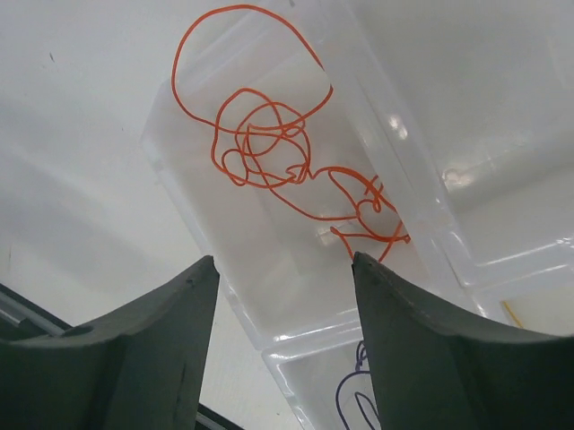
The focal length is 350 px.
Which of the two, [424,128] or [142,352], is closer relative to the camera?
[142,352]

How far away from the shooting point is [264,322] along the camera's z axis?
20.6cm

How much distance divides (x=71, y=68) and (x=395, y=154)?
0.29 m

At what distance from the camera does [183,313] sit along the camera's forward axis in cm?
9.9

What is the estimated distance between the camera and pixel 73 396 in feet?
0.18

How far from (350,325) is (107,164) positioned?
25.2 cm

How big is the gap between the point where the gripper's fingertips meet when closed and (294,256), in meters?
0.12

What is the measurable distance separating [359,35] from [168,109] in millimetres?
130

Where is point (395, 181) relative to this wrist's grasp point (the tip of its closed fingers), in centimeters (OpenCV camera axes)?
(5.0, -3.5, 0.8)

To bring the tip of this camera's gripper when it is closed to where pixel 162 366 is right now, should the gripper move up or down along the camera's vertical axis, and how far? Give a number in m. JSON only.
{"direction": "down", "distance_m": 0.018}

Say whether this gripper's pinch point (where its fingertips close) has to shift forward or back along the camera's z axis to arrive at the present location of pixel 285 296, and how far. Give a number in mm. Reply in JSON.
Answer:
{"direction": "forward", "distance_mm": 88}

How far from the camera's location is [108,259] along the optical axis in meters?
0.34

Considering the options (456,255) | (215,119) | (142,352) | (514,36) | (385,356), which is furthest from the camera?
(215,119)

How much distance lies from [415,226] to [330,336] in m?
0.08

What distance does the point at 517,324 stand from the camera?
22.1 centimetres

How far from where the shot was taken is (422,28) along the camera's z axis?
0.20 metres

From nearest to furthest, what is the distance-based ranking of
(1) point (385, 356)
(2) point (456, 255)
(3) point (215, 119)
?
(1) point (385, 356) < (2) point (456, 255) < (3) point (215, 119)

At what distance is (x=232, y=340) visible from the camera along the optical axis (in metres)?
0.32

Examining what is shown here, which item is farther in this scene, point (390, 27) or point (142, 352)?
point (390, 27)

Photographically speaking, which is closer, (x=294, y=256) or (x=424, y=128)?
(x=424, y=128)

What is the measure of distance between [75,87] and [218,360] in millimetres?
274

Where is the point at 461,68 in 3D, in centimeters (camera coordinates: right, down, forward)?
(10.0, -8.8, 20.1)

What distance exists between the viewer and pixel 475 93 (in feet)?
0.66

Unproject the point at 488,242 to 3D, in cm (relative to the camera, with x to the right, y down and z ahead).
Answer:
(9.1, 1.0, 15.8)

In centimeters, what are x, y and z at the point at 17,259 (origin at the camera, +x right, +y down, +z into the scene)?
(-30.1, 4.4, 38.5)

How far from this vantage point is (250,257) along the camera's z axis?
0.23 meters

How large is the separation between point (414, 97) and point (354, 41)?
79 millimetres
